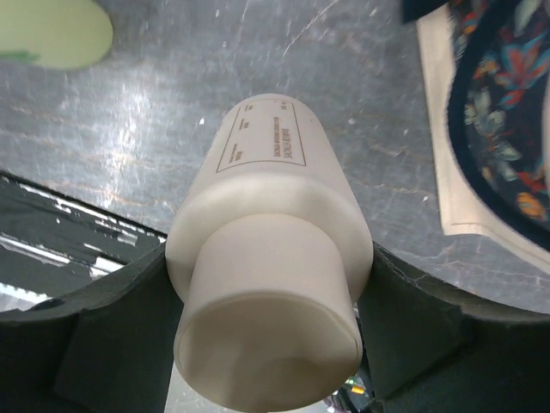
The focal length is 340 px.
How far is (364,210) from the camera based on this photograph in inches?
14.53

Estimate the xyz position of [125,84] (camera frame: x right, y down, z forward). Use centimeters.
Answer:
(-14.0, -11.4, 31.0)

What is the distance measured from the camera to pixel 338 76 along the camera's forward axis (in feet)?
1.062

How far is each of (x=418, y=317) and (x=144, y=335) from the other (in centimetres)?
7.5

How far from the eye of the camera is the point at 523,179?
0.244m

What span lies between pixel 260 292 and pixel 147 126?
0.946 feet

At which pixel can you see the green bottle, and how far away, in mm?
(51, 29), 215 mm

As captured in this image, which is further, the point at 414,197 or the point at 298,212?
the point at 414,197

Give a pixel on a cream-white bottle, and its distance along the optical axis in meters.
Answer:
(271,198), 0.106 meters

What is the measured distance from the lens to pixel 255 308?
0.082 m

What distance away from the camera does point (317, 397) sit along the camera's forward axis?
0.099m

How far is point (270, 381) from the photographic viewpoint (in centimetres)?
9.5

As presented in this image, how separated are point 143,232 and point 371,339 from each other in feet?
0.970

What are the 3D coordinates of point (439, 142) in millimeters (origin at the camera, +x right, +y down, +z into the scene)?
(173, -68, 350)

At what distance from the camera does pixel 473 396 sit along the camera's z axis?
0.207 ft

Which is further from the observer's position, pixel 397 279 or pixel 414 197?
pixel 414 197

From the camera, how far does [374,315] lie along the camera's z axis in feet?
0.378

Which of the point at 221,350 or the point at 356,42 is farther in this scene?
the point at 356,42

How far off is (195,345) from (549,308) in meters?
0.522
